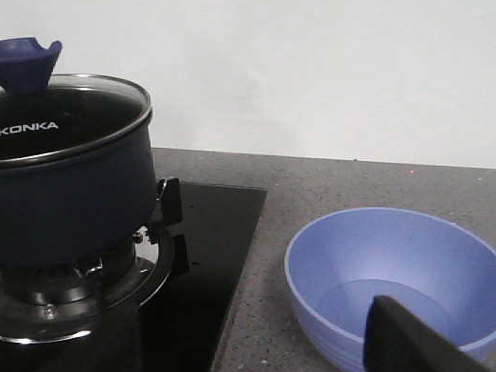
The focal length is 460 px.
Q1. Is the blue bowl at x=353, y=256 within a radius of 200 mm around the gripper fingertips? (yes/no)
A1. no

Q2. Am I to the right of the pot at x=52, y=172, meaning I should slide left? (yes/no)
A2. yes

Q3. Suppose you drive the end effector forward by 300 mm. Would you still come up short of the pot? (yes/no)
A3. no

